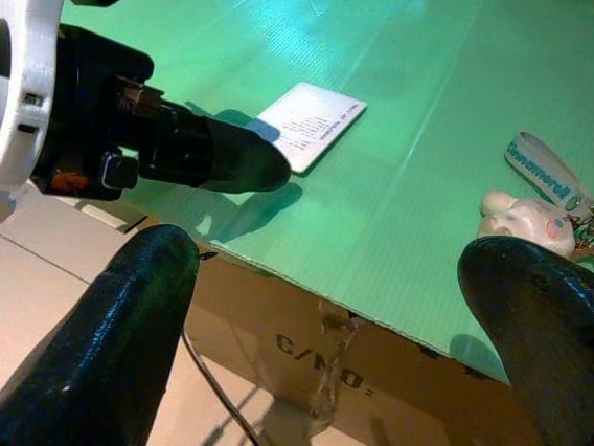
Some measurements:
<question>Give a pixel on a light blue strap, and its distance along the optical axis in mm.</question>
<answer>545,172, 212mm</answer>
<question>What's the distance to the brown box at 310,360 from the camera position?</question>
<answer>Its depth is about 384mm.</answer>
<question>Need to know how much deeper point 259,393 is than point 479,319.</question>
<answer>It's 577mm deeper.</answer>
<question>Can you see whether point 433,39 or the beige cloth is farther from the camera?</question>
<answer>The camera can't see the beige cloth from here.</answer>
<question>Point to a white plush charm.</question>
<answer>528,220</answer>
